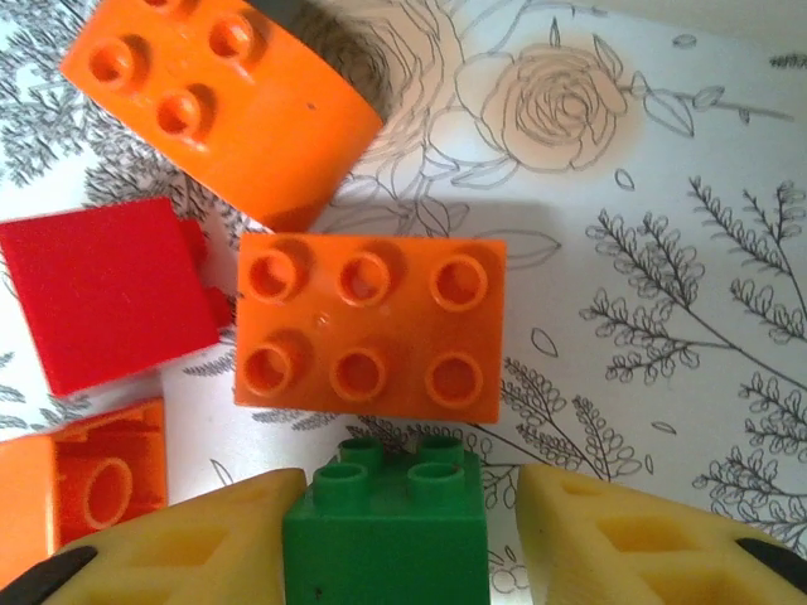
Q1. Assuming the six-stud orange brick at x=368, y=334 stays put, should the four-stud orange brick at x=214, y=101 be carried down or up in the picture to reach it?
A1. Down

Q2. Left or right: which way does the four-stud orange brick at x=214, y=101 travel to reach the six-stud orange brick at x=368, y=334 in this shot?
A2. Right

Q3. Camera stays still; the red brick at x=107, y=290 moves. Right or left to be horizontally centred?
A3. Right

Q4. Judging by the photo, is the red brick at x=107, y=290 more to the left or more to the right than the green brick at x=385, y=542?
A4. Left

